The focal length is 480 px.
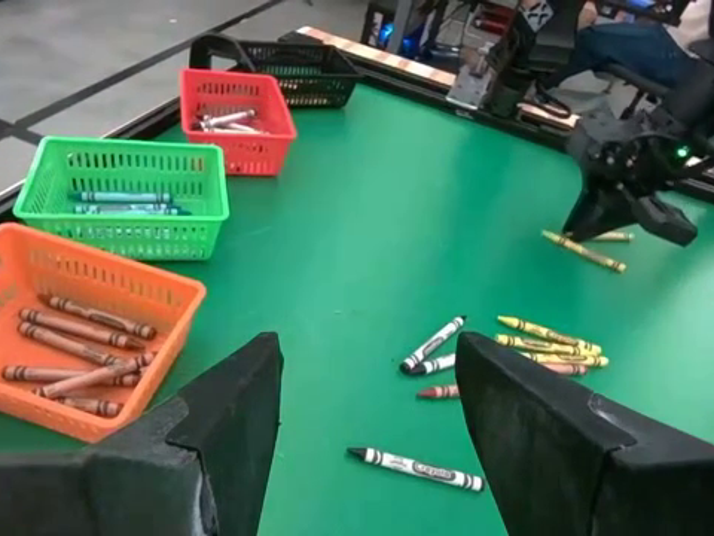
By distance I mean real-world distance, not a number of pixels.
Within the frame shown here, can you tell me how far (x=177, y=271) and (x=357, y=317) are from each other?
6.01 inches

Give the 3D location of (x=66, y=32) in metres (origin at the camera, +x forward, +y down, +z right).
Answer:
(2.225, -1.148, -1.415)

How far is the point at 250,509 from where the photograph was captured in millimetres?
79

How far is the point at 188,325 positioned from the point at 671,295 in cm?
49.6

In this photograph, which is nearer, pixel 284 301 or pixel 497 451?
pixel 497 451

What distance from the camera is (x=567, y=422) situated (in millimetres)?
66

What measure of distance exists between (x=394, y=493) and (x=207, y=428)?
259 millimetres

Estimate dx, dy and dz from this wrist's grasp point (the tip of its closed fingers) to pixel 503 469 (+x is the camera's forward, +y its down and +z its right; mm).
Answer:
(-26, 16, 23)

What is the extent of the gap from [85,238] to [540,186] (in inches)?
21.81

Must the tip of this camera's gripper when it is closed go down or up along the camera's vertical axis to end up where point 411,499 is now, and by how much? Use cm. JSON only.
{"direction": "down", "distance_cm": 12.0}

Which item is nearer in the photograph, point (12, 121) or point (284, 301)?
point (284, 301)

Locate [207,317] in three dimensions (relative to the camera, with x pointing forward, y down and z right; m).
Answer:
(0.358, 0.038, -0.114)

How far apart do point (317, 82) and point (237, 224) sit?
0.923 feet

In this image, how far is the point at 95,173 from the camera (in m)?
0.41

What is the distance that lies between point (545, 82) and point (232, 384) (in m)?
0.73

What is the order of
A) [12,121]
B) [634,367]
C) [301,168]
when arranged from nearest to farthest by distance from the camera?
1. [634,367]
2. [301,168]
3. [12,121]

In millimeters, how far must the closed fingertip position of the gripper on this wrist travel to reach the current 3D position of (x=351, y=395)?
241

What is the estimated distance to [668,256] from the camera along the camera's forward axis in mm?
600

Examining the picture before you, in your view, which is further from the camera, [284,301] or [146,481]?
[284,301]

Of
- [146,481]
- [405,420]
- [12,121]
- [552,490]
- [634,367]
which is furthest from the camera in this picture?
[12,121]

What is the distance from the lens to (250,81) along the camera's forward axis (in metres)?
0.56

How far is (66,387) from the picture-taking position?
27.4 centimetres

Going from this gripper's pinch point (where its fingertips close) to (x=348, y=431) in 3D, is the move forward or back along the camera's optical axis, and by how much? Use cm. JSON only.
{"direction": "forward", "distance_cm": 20.7}

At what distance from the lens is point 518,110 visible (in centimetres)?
72.8

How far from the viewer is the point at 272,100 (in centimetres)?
55.2

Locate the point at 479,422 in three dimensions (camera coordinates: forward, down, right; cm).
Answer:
(9.3, 2.9, 2.3)

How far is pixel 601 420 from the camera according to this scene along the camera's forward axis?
0.07 metres
